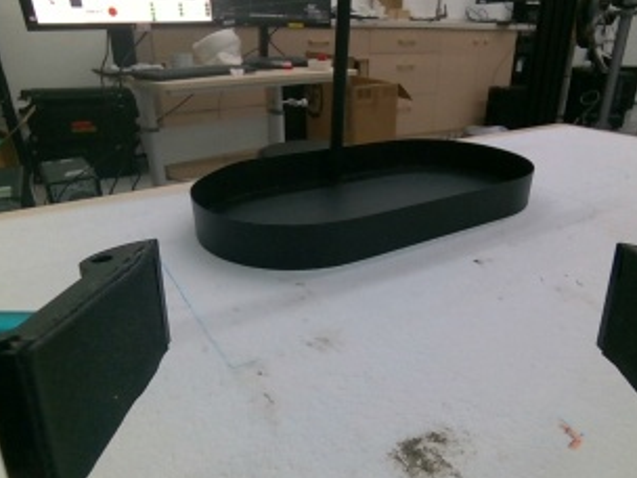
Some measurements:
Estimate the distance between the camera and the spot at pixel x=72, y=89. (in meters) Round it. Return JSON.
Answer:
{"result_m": 2.4}
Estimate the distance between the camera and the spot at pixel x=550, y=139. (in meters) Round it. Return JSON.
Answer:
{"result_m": 0.6}
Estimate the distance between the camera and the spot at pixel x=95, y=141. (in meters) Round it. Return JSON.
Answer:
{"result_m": 2.5}
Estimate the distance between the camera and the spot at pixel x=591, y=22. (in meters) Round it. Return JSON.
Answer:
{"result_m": 3.1}
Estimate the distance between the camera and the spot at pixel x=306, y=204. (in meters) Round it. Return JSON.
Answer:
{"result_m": 0.4}
